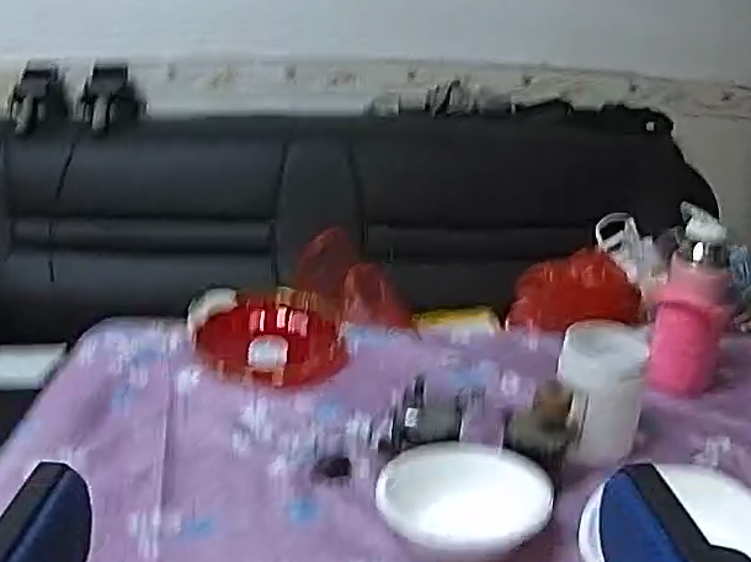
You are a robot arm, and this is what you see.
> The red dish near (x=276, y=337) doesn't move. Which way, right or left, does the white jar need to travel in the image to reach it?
left
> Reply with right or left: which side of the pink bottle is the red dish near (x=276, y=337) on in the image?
left
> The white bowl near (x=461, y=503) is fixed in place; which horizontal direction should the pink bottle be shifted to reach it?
left
